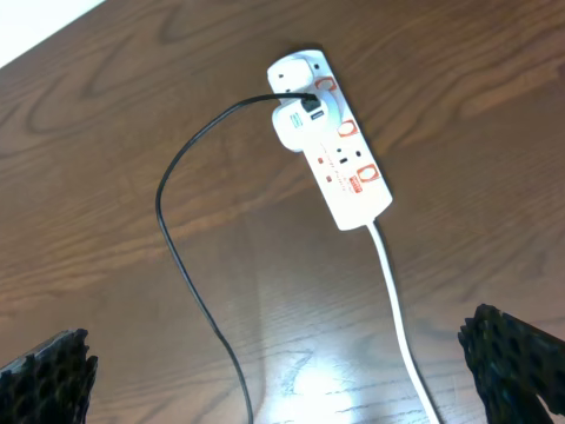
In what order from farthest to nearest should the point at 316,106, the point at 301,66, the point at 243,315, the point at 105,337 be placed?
the point at 105,337 → the point at 243,315 → the point at 301,66 → the point at 316,106

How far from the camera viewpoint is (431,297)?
0.421 m

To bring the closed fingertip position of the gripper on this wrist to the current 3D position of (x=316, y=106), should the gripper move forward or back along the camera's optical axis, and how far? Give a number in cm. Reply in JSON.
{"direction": "forward", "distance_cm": 29.2}

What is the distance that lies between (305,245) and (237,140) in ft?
0.498

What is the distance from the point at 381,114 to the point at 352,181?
0.285 ft

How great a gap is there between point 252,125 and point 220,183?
8.0 cm

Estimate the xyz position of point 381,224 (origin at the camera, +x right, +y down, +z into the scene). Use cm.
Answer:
(11.0, 1.4, 43.2)

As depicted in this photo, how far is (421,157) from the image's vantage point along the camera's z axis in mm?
424

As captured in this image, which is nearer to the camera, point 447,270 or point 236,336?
point 447,270

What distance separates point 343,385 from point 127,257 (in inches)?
12.27

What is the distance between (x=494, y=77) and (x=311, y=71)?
7.57 inches

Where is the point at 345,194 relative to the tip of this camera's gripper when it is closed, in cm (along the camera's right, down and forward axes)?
(7.2, -5.3, 32.0)

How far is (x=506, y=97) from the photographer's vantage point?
1.337 ft

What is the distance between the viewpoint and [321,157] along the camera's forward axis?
42.0 centimetres

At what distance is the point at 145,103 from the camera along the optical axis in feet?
1.616

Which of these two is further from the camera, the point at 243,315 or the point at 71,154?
the point at 71,154

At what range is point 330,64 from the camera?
445mm

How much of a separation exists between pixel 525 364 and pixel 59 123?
0.594 m

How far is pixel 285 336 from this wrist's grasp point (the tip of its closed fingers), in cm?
37.5

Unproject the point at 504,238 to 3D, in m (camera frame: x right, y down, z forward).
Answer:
(0.230, 0.027, 0.407)

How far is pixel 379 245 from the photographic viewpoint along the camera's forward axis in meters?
0.418

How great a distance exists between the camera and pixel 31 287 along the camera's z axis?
52.6 centimetres

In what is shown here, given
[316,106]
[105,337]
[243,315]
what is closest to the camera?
[316,106]

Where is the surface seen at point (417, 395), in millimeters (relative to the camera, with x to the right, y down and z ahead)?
(146, 199, 423)

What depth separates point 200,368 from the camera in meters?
0.473

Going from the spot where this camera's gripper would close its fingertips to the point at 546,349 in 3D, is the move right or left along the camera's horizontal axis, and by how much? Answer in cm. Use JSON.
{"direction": "right", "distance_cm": 5.3}

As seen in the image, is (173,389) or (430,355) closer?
(430,355)
